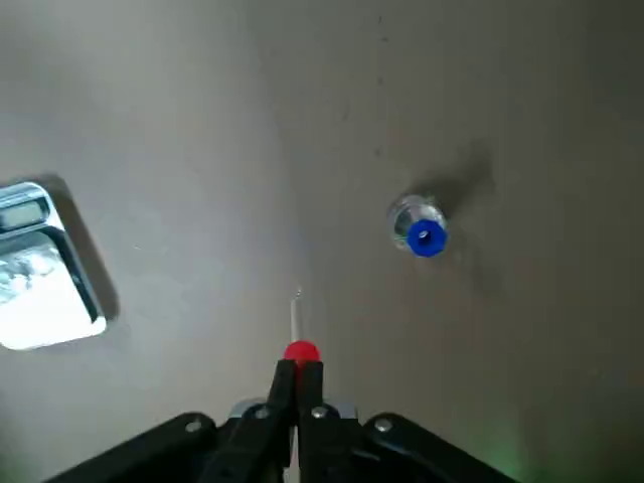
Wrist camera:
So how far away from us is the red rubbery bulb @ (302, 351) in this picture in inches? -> 6.5
